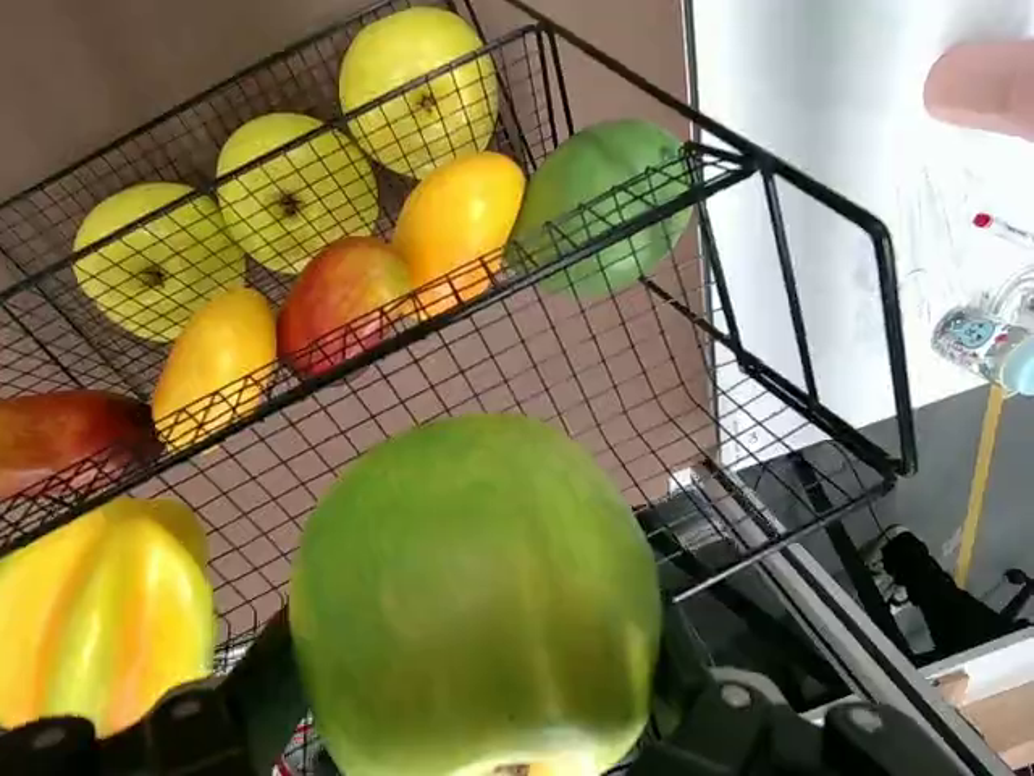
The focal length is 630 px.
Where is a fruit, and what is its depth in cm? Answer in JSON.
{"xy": [475, 613], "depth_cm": 10.6}
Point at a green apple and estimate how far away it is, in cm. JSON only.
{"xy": [311, 194], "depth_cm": 42.8}
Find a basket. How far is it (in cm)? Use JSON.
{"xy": [648, 335], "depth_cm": 67.0}
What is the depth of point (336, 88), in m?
0.48
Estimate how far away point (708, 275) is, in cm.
65.3
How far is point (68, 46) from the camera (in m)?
0.43
